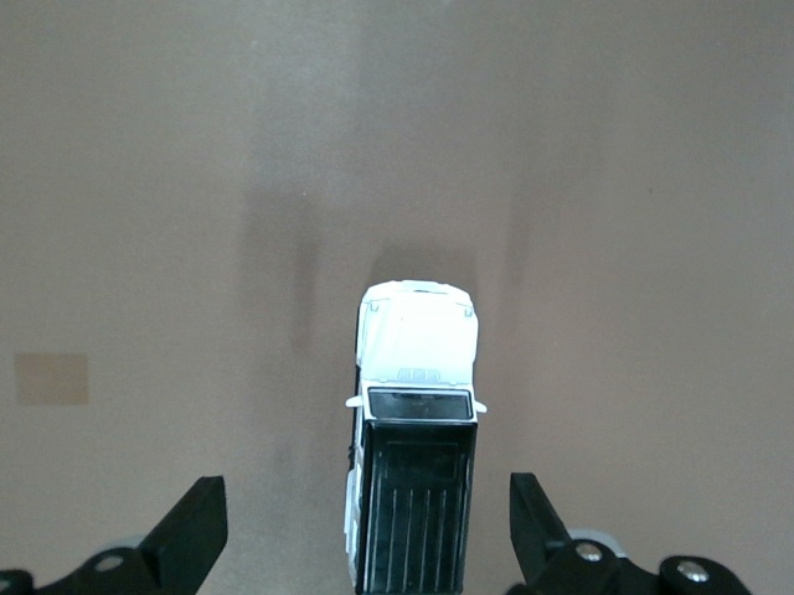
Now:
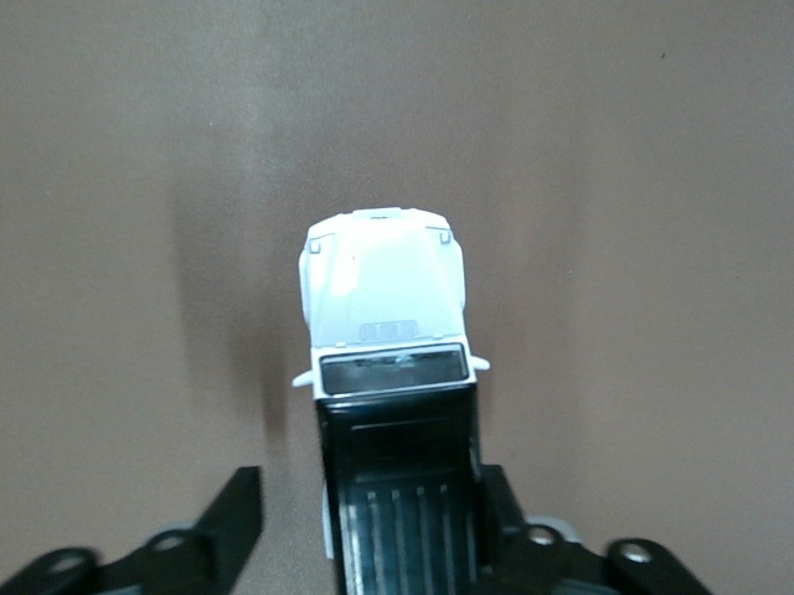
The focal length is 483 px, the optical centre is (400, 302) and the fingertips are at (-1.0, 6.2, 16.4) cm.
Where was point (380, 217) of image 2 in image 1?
[423, 290]
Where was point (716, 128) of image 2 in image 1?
[682, 251]
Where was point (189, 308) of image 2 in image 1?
[264, 328]
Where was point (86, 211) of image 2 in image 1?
[199, 244]
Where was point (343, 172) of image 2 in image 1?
[396, 244]
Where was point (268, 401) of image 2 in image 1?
[307, 404]
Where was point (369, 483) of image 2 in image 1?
[393, 483]
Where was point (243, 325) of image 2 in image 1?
[301, 347]
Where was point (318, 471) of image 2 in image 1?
[342, 466]
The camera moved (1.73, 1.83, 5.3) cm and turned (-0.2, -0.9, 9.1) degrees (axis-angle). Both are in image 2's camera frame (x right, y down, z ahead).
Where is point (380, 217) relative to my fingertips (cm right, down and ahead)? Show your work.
Same point in image 1: (423, 290)
Lens distortion: small
Without the rotation = (423, 290) rotated by (0.2, 0.9, -9.1) degrees = (428, 284)
Disparity in y = 284 − 217 = 67 px
Pixels from centre = 284 − 302 = -18 px
Depth = (focal length × move down − pixels from centre × move ahead) ÷ disparity = (483 × 1.83 − (-18) × 5.3) ÷ 67 = (883.89 − (-95.4)) ÷ 67 = 979.29 ÷ 67 = 14.6 cm
Right of the camera = (x − centre x) × depth ÷ focal length = (380 − 400) × 14.6 ÷ 483 = -0.6 cm
Down from the camera = (y − centre y) × depth ÷ focal length = (217 − 302) × 14.6 ÷ 483 = -2.6 cm
Offset = (right, down, depth) − fingertips = (-0.6, -2.6, 14.6) − (-1.0, 6.2, 16.4) = (0.4, -8.8, -1.8) cm
Between the fingers? no
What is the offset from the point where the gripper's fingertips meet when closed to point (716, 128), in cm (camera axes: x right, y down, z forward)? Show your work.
Same point in image 1: (682, 251)
Lens distortion: small
Without the rotation = (682, 251) rotated by (0.2, 0.9, -9.1) degrees = (680, 204)
Disparity in y = 204 − 128 = 76 px
Pixels from centre = 204 − 302 = -98 px
Depth = (focal length × move down − pixels from centre × move ahead) ÷ disparity = (483 × 1.83 − (-98) × 5.3) ÷ 76 = (883.89 − (-519.4)) ÷ 76 = 1403.29 ÷ 76 = 18.5 cm
Right of the camera ≈ 12.3 cm
Down from the camera ≈ -6.8 cm
Offset = (right, down, depth) − fingertips = (12.3, -6.8, 18.5) − (-1.0, 6.2, 16.4) = (13.3, -13.0, 2.1) cm
Between the fingers? no
